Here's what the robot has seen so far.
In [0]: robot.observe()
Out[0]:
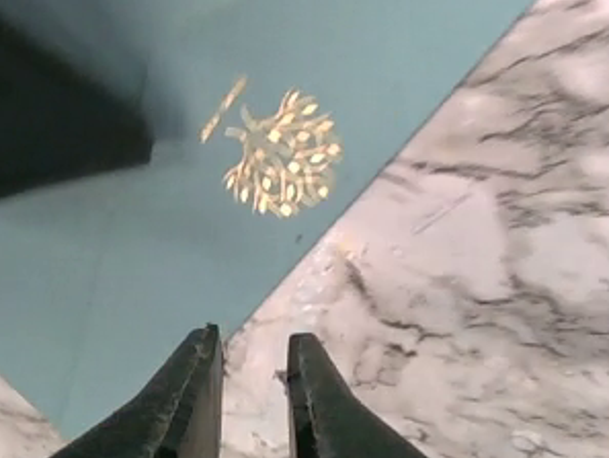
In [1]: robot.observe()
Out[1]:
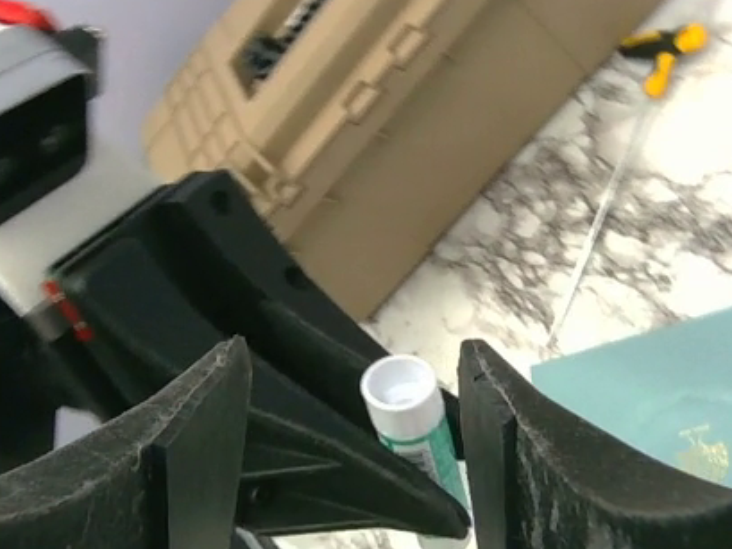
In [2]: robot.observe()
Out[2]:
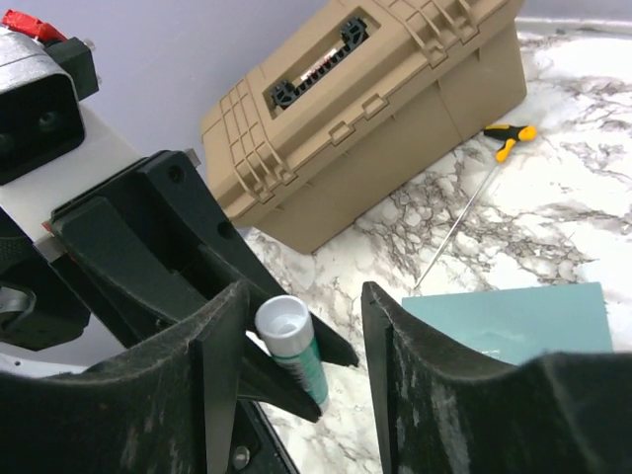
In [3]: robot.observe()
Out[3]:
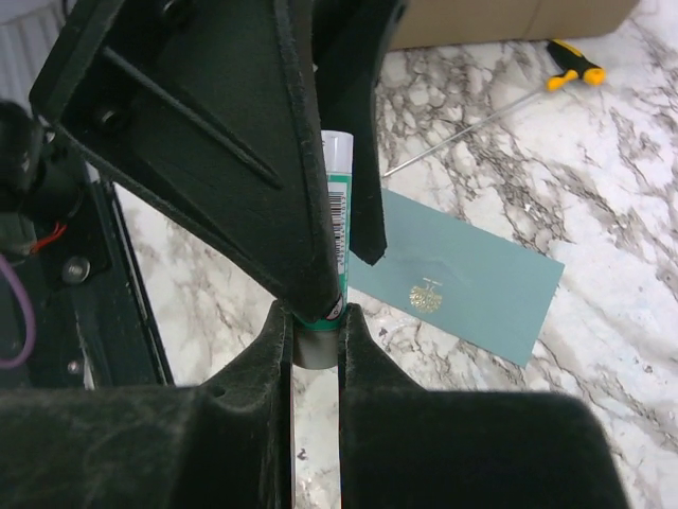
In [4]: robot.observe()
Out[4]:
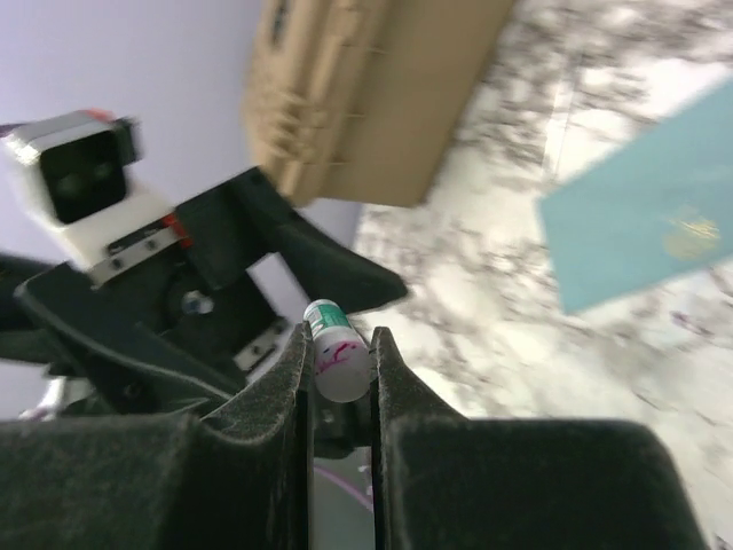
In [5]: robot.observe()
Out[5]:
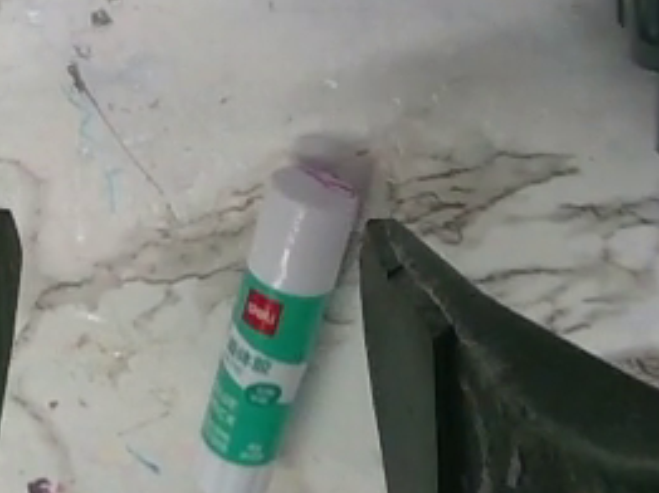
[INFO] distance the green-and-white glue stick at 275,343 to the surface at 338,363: 26 mm
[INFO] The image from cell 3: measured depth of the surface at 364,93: 179 mm
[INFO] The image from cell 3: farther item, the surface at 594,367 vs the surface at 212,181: the surface at 594,367
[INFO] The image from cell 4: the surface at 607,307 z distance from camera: 344 mm
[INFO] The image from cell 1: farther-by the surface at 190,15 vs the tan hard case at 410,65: 234 mm
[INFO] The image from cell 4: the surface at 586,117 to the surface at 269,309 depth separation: 98 mm
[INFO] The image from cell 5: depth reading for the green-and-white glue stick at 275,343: 218 mm
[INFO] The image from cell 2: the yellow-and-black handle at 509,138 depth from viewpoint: 514 mm
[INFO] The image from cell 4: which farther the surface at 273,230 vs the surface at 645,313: the surface at 645,313
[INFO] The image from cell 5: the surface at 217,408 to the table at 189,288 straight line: 29 mm
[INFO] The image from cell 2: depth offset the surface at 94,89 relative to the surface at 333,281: -443 mm
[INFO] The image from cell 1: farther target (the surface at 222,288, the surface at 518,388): the surface at 222,288
